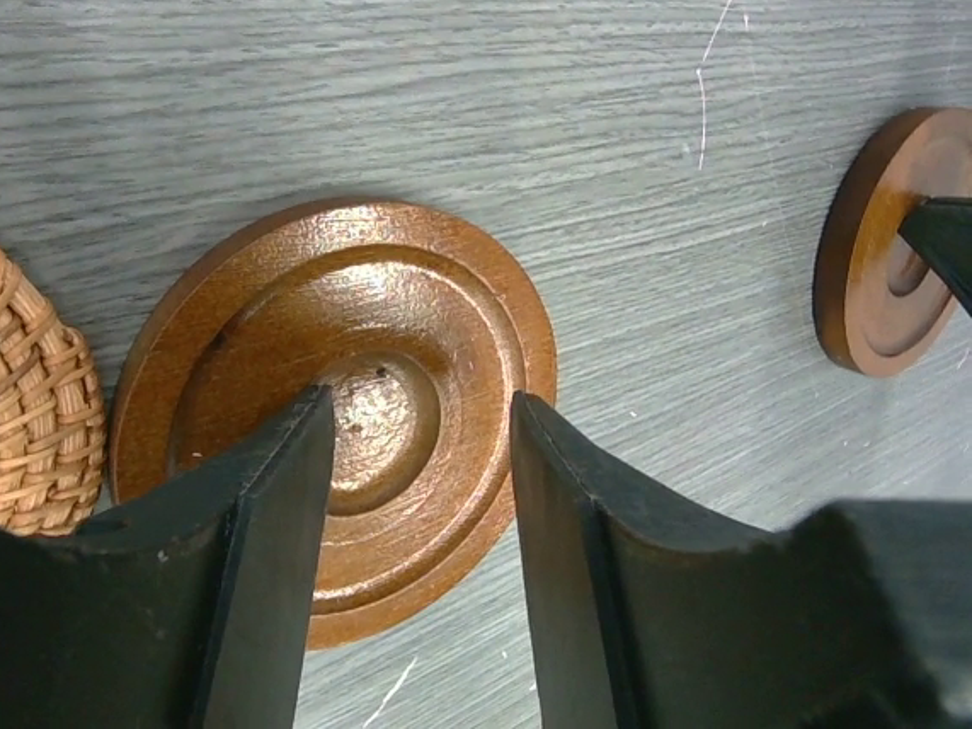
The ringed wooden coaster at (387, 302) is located 2.3 cm from the end effector's fingertips.
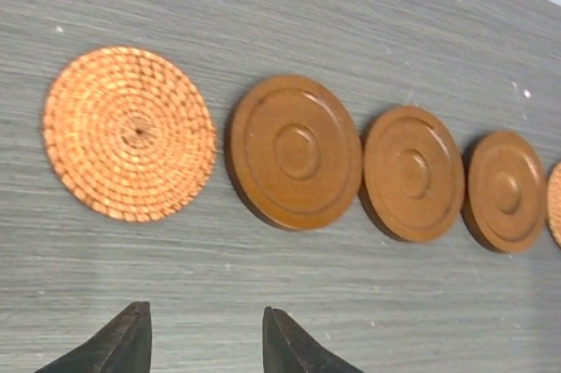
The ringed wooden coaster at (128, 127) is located 18.0 cm from the end effector's fingertips.
